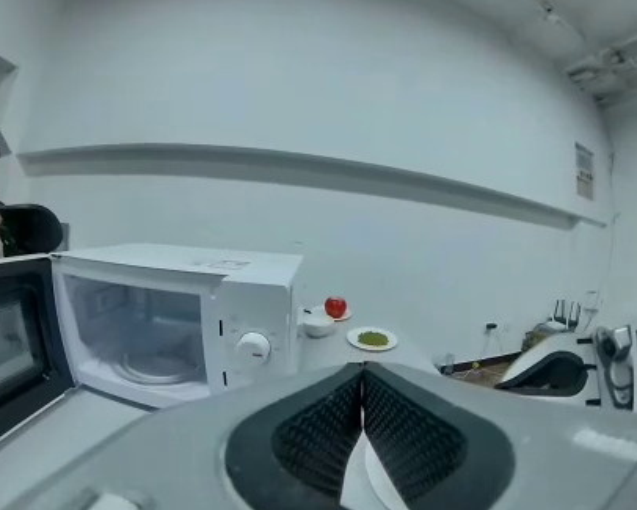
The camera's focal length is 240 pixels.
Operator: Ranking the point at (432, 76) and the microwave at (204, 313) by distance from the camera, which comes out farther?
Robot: point at (432, 76)
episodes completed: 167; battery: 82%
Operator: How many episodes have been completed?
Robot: 167 episodes
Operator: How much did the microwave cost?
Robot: The photo can't tell us what the microwave cost.
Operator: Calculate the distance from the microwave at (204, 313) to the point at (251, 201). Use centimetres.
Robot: 117.7
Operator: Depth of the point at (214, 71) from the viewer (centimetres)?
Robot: 116.8
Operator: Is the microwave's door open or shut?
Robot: The microwave's door is open.
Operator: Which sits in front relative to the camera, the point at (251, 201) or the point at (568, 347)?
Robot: point at (568, 347)
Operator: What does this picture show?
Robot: A gripper's dark fingertips point toward a white surface with a microwave, a red item and a plate of something green, in a room with white walls.
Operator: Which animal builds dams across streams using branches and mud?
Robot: The beaver
